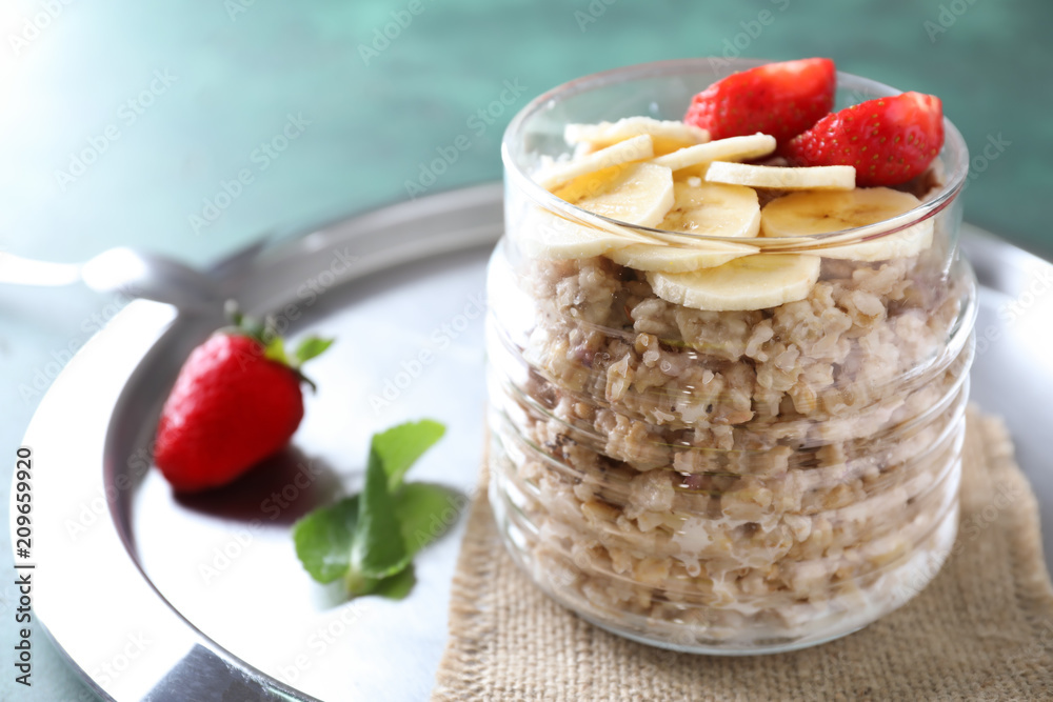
How much is the width of the whole strawberry on tray at 233,405?
A) 0.3 inches B) 1.2 inches C) 2.4 inches D) 0.6 inches
=> B
The banana slice on top at 849,217 or the glass jar rim bigger?
A) the banana slice on top B) the glass jar rim
=> B
In the real world, how long is the sliced banana at 740,283?
A) 1.1 inches B) 1.9 inches C) 3.2 inches D) 0.7 inches
=> A
Okay, and how long is the whole strawberry on tray at 233,405?
A) 2.8 inches B) 1.8 inches
=> B
